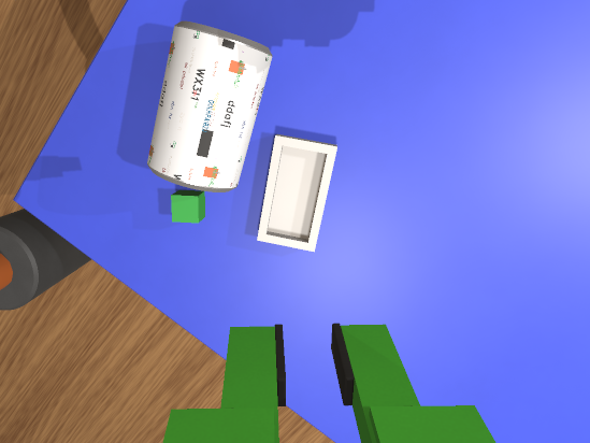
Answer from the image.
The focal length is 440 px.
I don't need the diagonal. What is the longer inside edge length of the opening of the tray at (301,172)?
3.0 inches
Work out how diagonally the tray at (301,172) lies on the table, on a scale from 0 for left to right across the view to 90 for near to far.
79°
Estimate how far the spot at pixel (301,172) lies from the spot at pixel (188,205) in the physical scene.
4.0 inches
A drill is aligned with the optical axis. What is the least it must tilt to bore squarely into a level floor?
15°
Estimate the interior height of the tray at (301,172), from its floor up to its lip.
0.4 inches
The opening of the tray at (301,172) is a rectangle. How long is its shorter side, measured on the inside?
1.5 inches
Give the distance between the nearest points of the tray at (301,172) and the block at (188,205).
2.0 inches
